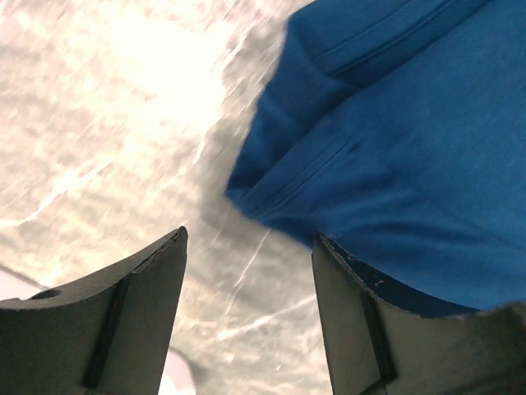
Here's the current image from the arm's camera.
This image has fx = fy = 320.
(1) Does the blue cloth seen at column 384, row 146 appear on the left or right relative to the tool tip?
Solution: Right.
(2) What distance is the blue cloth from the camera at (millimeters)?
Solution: 137 mm.
